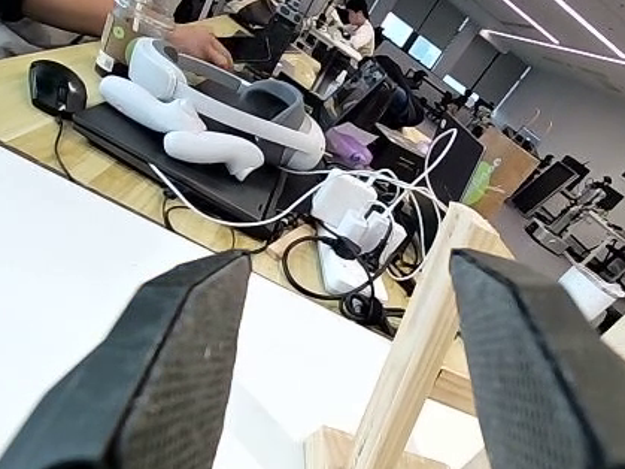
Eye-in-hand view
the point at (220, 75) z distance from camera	849 mm
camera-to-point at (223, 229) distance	584 mm
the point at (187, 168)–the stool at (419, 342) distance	436 mm
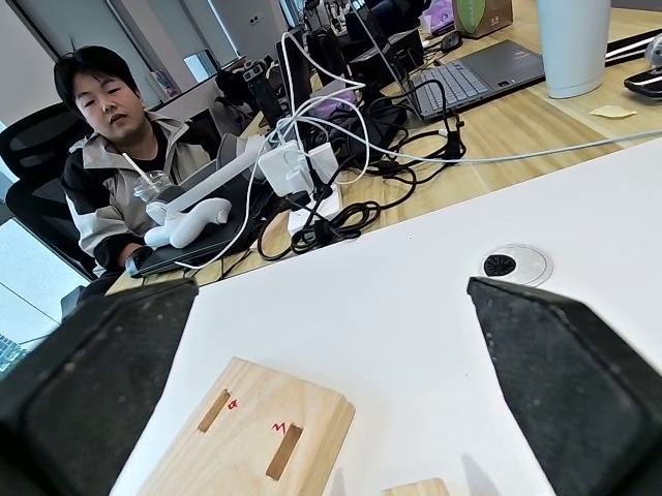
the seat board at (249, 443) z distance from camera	233 mm
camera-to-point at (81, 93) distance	863 mm
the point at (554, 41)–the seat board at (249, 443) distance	620 mm
